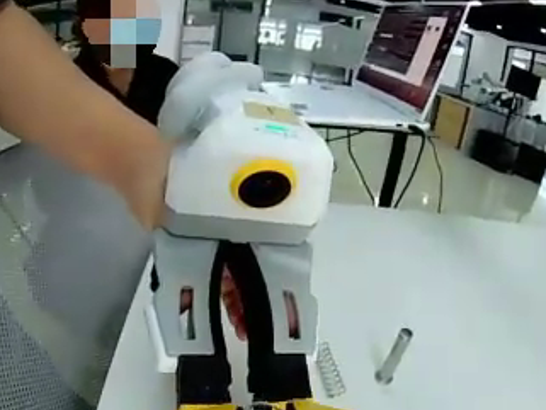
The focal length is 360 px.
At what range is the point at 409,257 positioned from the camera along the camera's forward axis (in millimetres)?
474

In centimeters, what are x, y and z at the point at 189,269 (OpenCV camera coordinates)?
(-3.9, 3.0, 16.5)

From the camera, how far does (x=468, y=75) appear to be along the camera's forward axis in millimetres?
5129

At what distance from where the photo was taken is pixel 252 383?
0.16 metres

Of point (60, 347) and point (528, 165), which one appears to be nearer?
point (60, 347)

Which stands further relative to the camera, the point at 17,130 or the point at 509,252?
the point at 509,252

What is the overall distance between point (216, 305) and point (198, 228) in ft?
0.12

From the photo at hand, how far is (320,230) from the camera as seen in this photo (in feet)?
1.69

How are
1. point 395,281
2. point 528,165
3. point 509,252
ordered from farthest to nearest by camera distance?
point 528,165 → point 509,252 → point 395,281

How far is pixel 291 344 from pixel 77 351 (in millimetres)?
209

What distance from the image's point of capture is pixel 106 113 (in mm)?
217

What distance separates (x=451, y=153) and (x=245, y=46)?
11.028ft

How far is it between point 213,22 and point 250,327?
223.26 inches

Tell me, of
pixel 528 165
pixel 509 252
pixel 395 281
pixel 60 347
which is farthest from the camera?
pixel 528 165

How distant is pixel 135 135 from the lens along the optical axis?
0.705 ft

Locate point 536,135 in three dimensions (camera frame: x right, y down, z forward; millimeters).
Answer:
(3910, -1171, 4257)

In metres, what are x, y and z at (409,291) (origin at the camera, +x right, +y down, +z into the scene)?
(0.164, 0.100, 0.402)

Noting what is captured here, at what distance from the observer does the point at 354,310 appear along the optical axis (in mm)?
361

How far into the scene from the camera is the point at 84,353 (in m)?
0.26

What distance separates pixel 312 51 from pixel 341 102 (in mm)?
4935

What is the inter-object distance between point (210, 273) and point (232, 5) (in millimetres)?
5681

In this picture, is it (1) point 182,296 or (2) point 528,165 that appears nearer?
(1) point 182,296

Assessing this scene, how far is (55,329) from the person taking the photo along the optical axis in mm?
244
